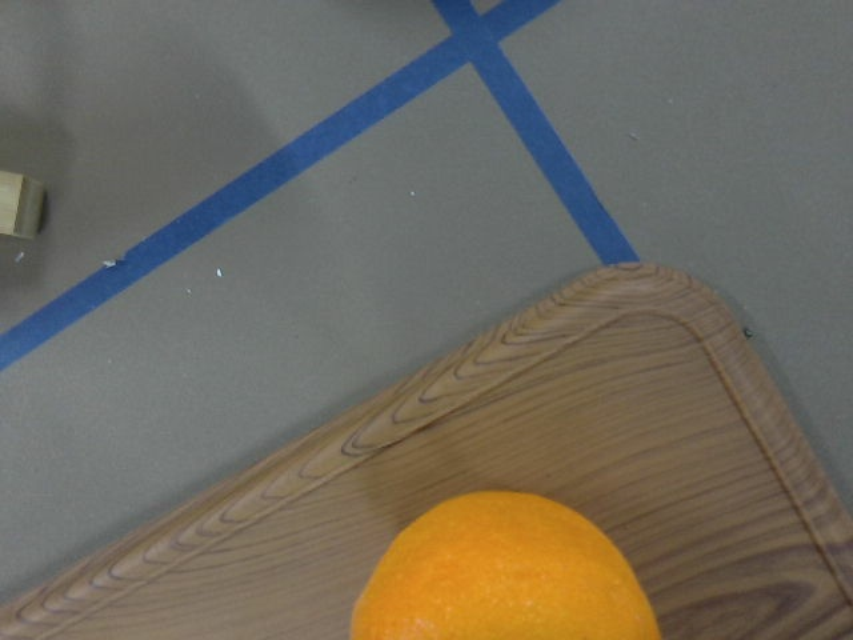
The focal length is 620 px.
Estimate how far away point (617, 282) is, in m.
0.179
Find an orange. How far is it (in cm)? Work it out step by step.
Pixel: (504, 566)
Edge pixels: (377, 565), (631, 565)
Apparent size = 631 - 377 = 254 px
Physical size ≈ 6.1 cm
Distance = focal length * physical size / apparent size = 620 * 6.1 / 254 = 14.9 cm
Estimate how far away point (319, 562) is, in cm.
18.1
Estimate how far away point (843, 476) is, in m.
0.182
